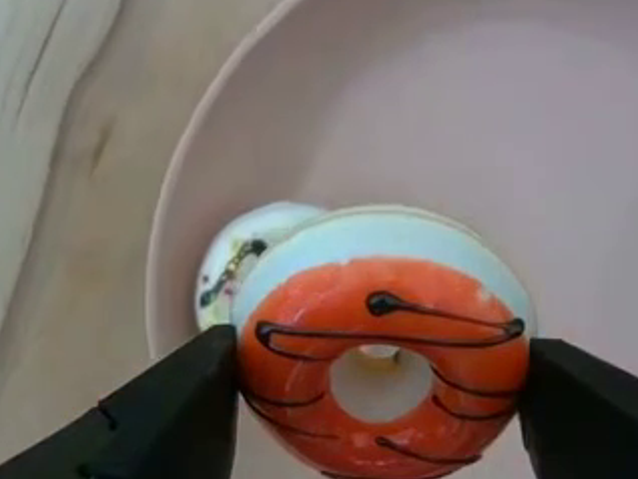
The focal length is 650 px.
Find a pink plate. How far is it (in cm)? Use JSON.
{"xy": [536, 77], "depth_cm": 17.6}
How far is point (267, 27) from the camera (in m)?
0.146
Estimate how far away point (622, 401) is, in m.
0.078
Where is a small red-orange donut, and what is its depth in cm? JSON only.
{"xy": [382, 277], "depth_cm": 8.6}
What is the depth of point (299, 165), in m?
0.165
